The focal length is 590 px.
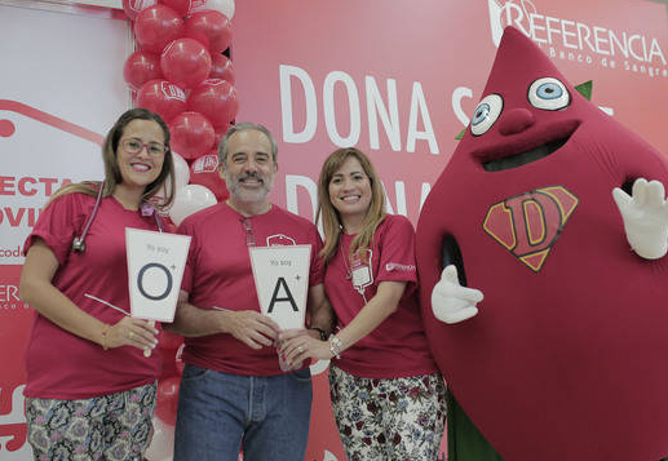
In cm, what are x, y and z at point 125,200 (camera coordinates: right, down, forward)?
(-52, -7, 149)

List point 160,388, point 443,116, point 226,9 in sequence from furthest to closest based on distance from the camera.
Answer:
point 443,116 → point 226,9 → point 160,388

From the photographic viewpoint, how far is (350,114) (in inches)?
115

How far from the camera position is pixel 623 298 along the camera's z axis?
4.10 ft

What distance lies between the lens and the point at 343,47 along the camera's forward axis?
297 centimetres

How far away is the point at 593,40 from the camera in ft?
12.1

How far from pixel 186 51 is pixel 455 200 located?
1.20m

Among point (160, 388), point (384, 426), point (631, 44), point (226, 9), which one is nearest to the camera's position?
point (384, 426)

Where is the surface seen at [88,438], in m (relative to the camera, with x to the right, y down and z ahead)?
(-0.55, 0.46, 1.31)

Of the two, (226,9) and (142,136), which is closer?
(142,136)

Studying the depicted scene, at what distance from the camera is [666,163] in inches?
53.5

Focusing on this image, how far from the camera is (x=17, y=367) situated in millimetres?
2401

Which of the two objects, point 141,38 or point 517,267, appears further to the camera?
point 141,38

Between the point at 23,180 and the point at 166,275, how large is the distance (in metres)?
1.57

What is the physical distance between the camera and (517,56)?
1540mm

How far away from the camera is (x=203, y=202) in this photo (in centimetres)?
206

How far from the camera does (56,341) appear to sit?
4.35 ft

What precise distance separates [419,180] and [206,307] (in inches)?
68.3

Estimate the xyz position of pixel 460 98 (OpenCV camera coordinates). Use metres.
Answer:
(0.68, -0.71, 3.21)

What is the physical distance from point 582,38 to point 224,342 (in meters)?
3.16

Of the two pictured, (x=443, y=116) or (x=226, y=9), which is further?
(x=443, y=116)

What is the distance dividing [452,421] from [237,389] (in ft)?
2.00

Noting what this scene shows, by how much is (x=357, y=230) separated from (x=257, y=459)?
661 mm
